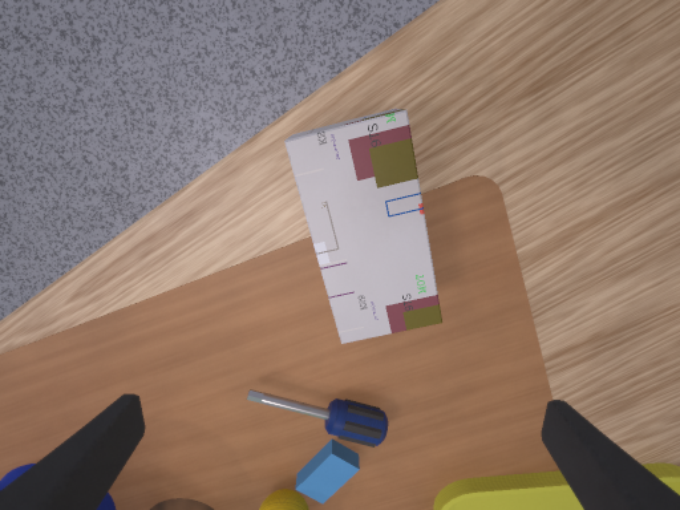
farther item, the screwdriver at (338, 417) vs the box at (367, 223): screwdriver
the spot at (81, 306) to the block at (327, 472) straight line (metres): 0.202
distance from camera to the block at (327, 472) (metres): 0.284
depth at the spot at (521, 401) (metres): 0.279
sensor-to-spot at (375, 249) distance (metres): 0.194
